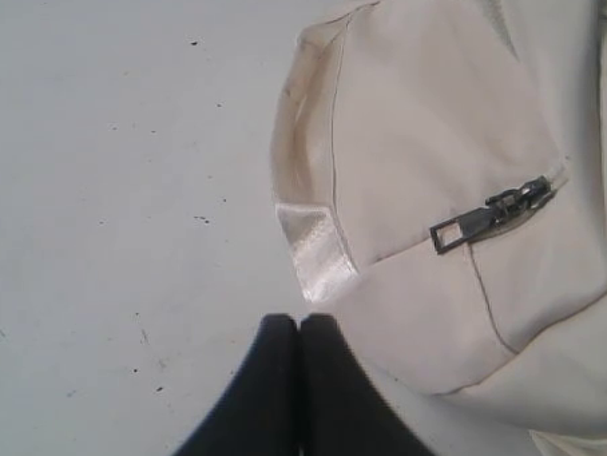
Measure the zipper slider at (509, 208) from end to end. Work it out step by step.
Physical size: about 3.8 cm
Edges: (433, 244), (552, 188)
Apparent size = sqrt((552 - 433)^2 + (244 - 188)^2) = 132 px
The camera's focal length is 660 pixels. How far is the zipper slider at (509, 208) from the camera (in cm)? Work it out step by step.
Distance from the camera = focal length * physical size / apparent size = 660 * 3.8 / 132 = 19.0 cm
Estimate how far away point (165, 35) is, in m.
0.414
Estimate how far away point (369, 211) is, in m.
0.231
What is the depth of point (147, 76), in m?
0.383
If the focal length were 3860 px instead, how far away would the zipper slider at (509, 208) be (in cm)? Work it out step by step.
Distance from the camera = focal length * physical size / apparent size = 3860 * 3.8 / 132 = 111.1 cm
